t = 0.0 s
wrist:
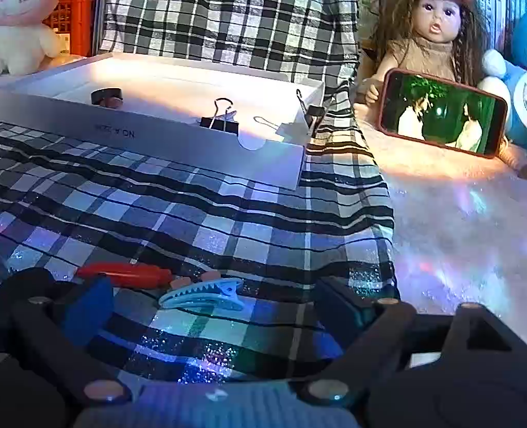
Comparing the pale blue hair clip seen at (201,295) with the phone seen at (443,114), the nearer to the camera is the pale blue hair clip.
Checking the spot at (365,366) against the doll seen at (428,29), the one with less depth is the spot at (365,366).
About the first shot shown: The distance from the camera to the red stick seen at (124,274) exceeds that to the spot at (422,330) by 8.9 cm.
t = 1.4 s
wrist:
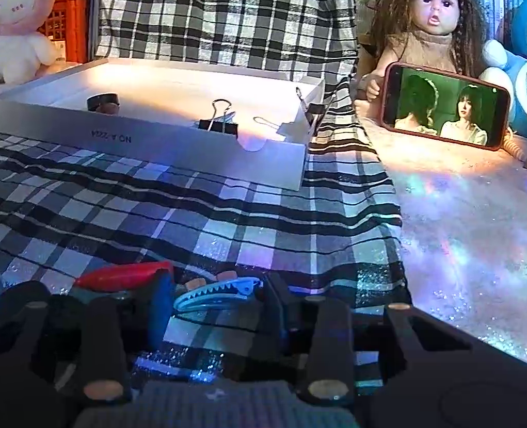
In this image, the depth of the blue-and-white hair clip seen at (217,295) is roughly 14.0 cm.
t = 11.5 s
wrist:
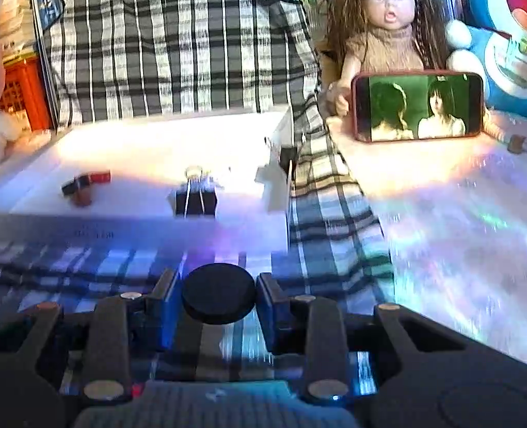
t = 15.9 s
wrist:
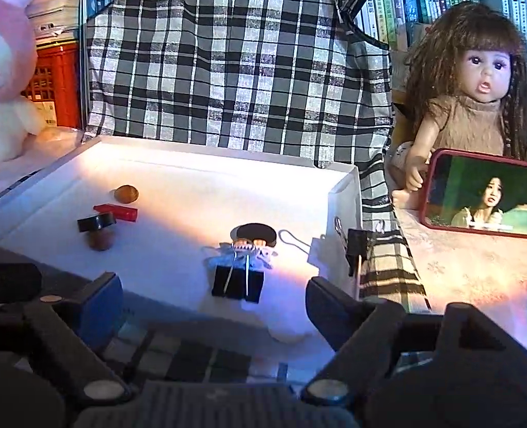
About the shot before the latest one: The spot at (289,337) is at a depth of 9.8 cm.
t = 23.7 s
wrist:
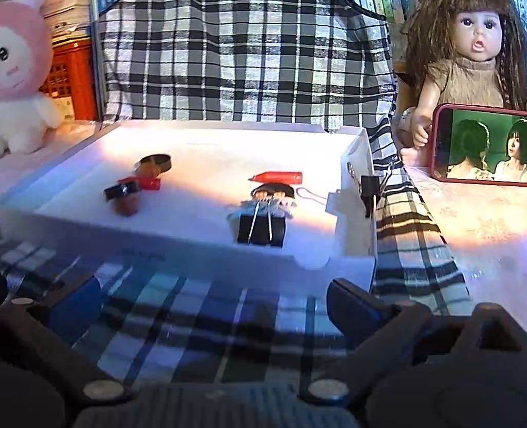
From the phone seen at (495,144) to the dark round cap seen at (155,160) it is 35.9 cm.
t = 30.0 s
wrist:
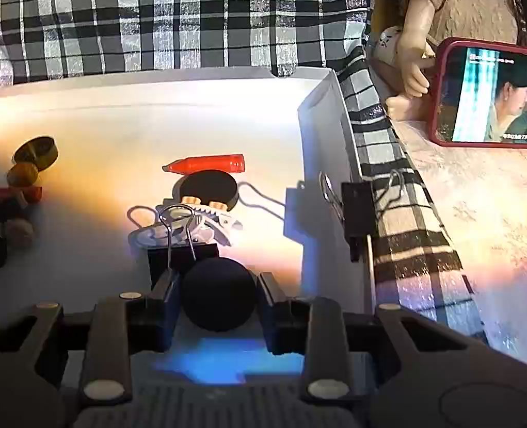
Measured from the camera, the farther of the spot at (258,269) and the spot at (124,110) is the spot at (124,110).
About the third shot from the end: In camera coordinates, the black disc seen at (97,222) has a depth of 29.2 cm.
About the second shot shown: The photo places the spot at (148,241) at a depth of 19.9 cm.
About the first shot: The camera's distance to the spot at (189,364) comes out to 14.5 cm.
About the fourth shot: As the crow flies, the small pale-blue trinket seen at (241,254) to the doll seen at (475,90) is 29.9 cm.
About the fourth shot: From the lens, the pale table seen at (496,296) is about 27.1 cm away.
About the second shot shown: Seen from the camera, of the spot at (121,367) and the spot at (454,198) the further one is the spot at (454,198).
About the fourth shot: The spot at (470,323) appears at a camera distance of 8.1 cm.
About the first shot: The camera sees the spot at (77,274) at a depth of 17.0 cm.
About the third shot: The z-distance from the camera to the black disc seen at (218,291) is 13.1 cm.
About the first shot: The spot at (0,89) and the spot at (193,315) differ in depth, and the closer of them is the spot at (193,315).
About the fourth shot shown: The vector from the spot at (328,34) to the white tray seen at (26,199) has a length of 38.6 cm.
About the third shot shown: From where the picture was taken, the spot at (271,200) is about 32.8 cm away.
